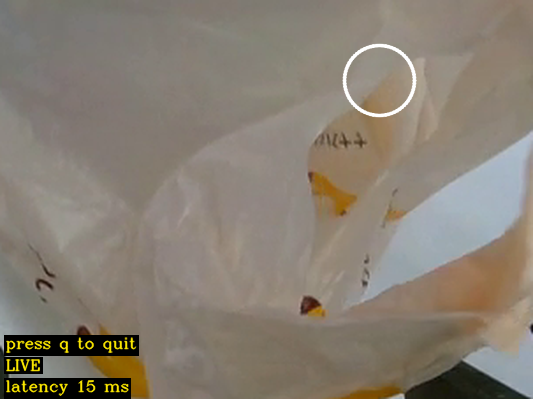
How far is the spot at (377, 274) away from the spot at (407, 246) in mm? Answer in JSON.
{"value_mm": 37}
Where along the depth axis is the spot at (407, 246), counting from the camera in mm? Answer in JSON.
{"value_mm": 488}
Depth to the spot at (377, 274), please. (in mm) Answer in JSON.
{"value_mm": 465}
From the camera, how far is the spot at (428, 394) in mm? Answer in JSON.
{"value_mm": 132}
